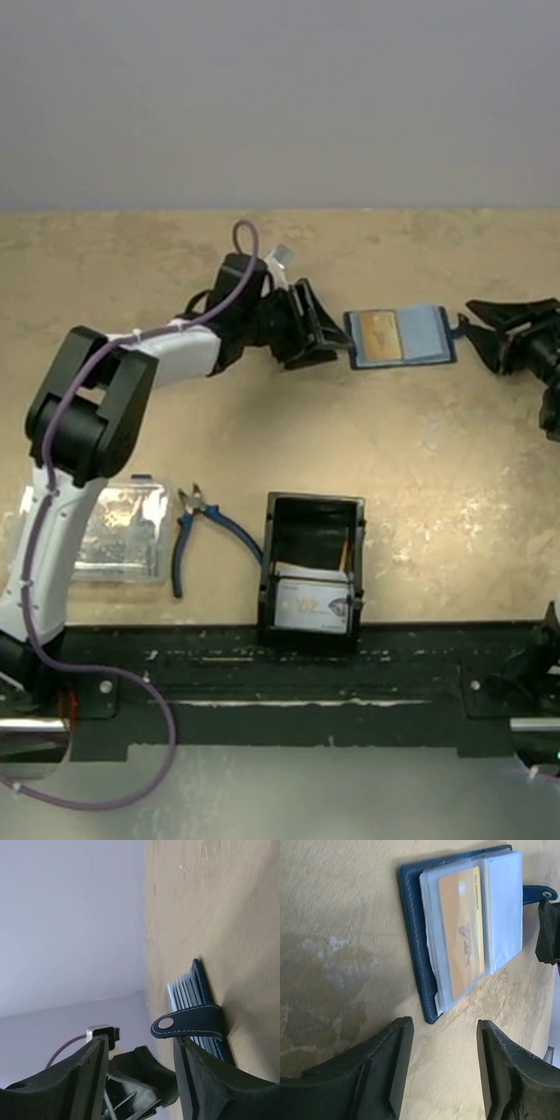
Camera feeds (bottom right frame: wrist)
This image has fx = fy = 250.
distance, fingertips to the orange card at pixel 463,933: 6.7 cm
